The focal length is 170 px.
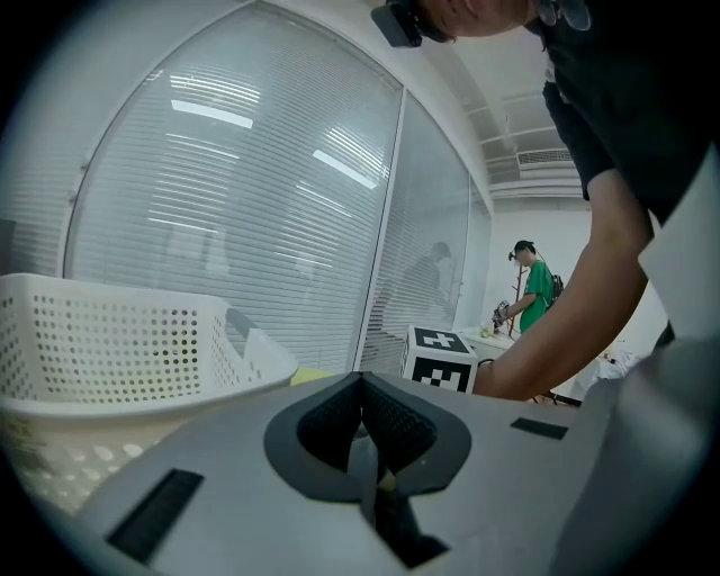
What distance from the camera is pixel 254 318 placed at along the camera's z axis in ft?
1.584

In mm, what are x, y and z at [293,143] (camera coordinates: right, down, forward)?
(-232, -501, 456)

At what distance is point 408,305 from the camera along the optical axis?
94.8 cm

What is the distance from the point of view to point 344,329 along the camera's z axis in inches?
28.13

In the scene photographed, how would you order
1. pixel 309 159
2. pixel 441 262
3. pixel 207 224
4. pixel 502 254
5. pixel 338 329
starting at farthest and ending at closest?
pixel 502 254 → pixel 441 262 → pixel 338 329 → pixel 309 159 → pixel 207 224

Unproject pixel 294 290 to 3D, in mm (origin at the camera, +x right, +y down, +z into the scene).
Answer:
(-225, 8, 556)

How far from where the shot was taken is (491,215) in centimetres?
197.5

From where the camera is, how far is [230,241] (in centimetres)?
40.5

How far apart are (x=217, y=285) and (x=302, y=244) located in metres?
0.291

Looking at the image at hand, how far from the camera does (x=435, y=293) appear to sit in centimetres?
112.6

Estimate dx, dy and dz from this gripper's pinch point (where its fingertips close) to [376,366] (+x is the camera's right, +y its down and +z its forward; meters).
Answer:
(0.077, 0.362, 0.747)

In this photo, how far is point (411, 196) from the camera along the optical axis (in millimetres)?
843

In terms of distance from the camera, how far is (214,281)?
39.2 centimetres

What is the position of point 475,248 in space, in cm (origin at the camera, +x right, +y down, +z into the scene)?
(121.4, -42.9, 156.8)

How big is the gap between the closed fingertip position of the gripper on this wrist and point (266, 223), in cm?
52.8

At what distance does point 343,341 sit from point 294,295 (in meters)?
0.306

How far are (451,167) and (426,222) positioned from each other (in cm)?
71.1

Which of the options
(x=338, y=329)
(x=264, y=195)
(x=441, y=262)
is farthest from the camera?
(x=441, y=262)

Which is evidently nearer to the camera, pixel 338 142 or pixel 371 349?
pixel 338 142

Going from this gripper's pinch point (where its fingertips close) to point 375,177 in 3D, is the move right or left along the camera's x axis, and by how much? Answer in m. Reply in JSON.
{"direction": "right", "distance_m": 0.059}

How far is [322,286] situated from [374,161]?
0.613 meters

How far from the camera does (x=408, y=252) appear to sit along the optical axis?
2.897ft

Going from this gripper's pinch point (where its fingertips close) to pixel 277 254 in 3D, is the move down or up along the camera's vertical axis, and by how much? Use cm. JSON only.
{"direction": "up", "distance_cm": 16.1}

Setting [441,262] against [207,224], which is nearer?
[207,224]

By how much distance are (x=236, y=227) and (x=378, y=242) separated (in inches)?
21.27

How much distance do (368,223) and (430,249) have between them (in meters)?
0.514
